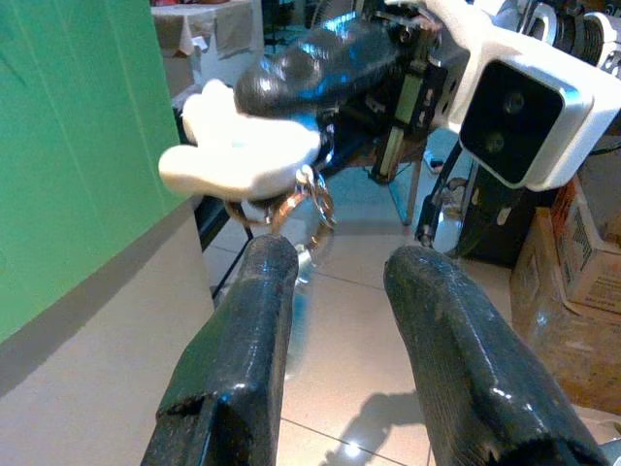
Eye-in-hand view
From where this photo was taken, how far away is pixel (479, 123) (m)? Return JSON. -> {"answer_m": 0.157}
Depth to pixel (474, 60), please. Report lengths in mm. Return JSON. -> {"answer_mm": 158}
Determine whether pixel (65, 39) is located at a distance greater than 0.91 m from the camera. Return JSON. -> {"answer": false}
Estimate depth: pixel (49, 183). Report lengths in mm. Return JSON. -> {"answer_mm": 454}
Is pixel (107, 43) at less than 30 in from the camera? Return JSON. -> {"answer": true}
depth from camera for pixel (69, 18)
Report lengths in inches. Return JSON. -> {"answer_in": 17.5}
